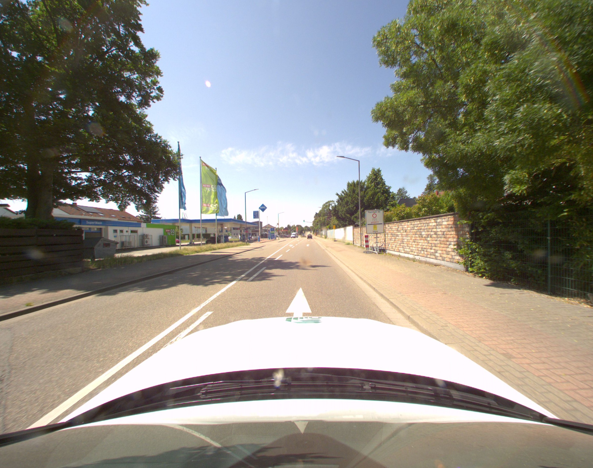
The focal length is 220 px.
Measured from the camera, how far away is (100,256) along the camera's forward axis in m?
14.1

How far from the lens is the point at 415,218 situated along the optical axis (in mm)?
10705

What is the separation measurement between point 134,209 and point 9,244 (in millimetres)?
9841

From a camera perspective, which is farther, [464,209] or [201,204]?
[201,204]

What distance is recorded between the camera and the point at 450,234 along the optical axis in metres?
8.20

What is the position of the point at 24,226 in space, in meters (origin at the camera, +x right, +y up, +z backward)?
(-10.00, 0.23, -8.03)

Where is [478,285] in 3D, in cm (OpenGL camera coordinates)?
(437, -129, -543)

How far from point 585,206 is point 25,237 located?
51.4ft

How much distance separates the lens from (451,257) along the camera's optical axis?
812cm

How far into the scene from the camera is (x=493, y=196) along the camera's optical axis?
5.64 metres

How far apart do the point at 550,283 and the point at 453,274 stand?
2.01m

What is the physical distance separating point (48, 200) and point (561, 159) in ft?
63.4

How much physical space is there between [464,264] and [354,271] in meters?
3.52

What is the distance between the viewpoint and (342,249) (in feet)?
64.0

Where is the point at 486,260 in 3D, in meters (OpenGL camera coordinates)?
(5.36, -0.80, -6.41)

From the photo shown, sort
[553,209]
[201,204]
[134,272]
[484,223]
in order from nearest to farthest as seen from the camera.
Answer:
[553,209] < [484,223] < [134,272] < [201,204]

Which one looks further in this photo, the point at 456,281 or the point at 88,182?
the point at 88,182

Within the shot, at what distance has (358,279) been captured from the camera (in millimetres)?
7306

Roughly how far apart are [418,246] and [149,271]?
41.2 feet

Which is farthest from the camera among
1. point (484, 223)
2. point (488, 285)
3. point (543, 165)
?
point (484, 223)

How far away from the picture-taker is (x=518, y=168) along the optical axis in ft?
11.9

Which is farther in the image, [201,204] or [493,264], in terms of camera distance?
[201,204]

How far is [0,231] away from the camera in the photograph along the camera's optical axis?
7.19m
